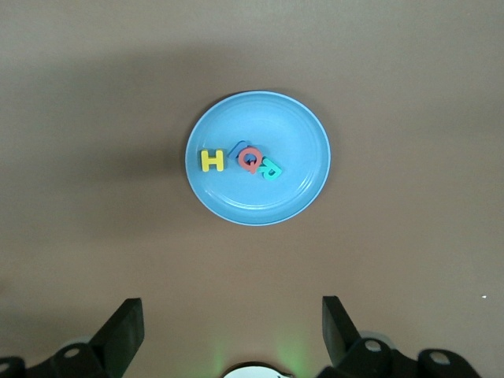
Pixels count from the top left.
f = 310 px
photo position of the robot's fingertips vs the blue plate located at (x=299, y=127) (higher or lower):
lower
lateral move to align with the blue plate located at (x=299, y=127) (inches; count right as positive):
+3
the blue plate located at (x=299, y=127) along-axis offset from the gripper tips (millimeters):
263
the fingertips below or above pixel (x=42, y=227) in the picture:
below
